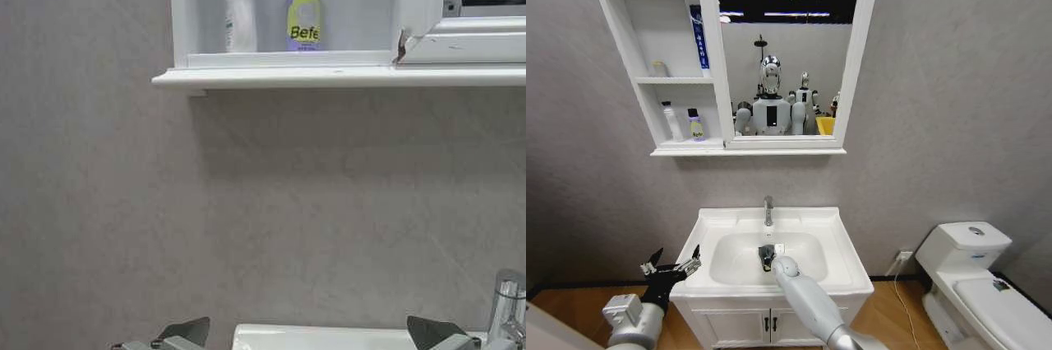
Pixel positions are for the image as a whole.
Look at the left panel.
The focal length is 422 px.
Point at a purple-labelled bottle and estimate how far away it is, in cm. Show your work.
Position in the image: (305, 10)
Edge pixels: (287, 7), (321, 8)
Span in pixels = sqrt((321 - 287)**2 + (8 - 7)**2) = 34 px
Real span ~ 4.4 cm
Distance from the camera = focal length * real span / span in pixels = 422 * 4.4 / 34 = 54.6 cm
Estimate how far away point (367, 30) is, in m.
0.592
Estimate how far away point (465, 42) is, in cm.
48.0
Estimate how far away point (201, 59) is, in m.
0.524
